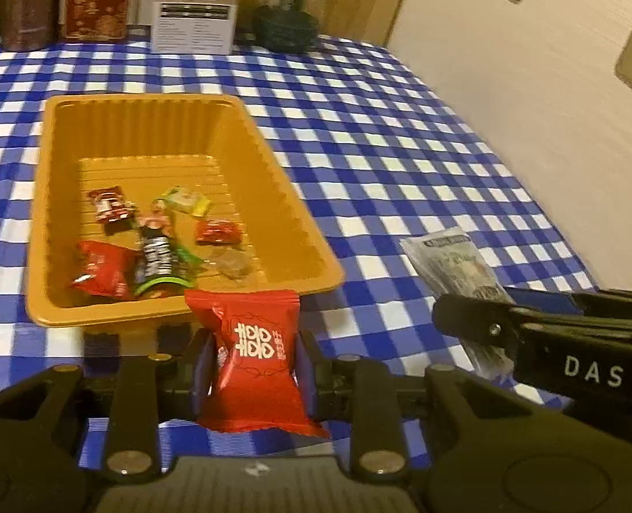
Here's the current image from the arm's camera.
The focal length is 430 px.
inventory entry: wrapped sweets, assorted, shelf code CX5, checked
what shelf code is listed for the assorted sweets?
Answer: the shelf code is CX5.
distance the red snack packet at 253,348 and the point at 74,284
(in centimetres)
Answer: Around 20.3 centimeters
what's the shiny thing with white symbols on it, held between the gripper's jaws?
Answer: it's a small sealed packet, probably a wrapped sweet or snack.
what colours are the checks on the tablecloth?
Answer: blue and white
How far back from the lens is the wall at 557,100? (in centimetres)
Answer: Around 55.0 centimeters
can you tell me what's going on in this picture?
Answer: a black gripper is holding a small red packet in front of an orange tray of wrapped sweets on a checkered tablecloth.
